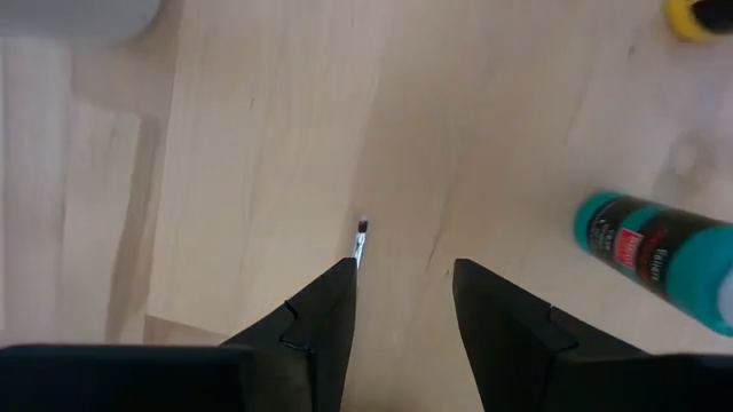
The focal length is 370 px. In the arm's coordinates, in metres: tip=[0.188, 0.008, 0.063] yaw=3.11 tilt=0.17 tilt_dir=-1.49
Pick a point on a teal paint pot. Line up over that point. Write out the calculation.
Teal paint pot: at (654, 258)
Spot straight below the gripper: (393, 220)
Offset right in the image ≈ 0.091 m
Offset up in the image ≈ -0.003 m
Image right, in the arm's axes = (cos(yaw), sin(yaw)) = (cos(3.11), sin(3.11)) = (-1.000, 0.032)
Image up, in the arm's axes = (-sin(yaw), cos(yaw)) = (-0.032, -1.000)
Move = offset right × image right + offset up × image up = 0.091 × (-1.000, 0.032) + (-0.003) × (-0.032, -1.000) = (-0.091, 0.006) m
Goal = tip + move = (0.188, 0.008) + (-0.091, 0.006) = (0.097, 0.014) m
Distance to move = √((-0.091)² + 0.006²) = 0.091 m
Lined up to begin with (within 0.02 m)? 0.091 ≥ 0.02, so no
